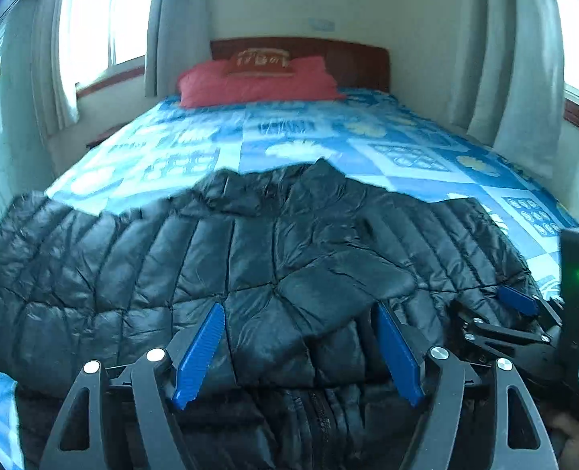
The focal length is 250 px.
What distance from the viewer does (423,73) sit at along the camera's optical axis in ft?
3.055

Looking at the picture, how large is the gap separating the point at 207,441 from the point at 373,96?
1.523 meters

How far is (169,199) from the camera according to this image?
29.7cm

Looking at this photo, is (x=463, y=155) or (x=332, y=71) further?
(x=332, y=71)

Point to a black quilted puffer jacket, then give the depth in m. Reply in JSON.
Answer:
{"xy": [223, 262], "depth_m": 0.224}

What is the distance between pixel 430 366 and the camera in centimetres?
6.3

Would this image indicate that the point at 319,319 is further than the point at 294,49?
No

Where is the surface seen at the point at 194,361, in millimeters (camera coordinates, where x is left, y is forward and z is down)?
(35, 76, 46)

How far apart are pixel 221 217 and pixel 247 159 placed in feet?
0.678

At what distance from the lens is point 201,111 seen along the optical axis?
0.880m

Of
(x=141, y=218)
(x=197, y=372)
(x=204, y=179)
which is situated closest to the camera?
(x=197, y=372)

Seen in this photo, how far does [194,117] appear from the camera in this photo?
79.4 centimetres

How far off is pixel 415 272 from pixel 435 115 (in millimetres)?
1093

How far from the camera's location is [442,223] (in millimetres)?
256

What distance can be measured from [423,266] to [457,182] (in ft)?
0.995

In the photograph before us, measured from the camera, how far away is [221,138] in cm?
56.0

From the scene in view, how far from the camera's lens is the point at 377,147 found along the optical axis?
1.683ft

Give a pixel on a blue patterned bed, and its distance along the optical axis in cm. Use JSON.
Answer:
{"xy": [296, 134], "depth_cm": 56.6}

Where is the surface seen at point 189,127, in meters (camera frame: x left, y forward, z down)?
(0.314, 0.673, -0.337)
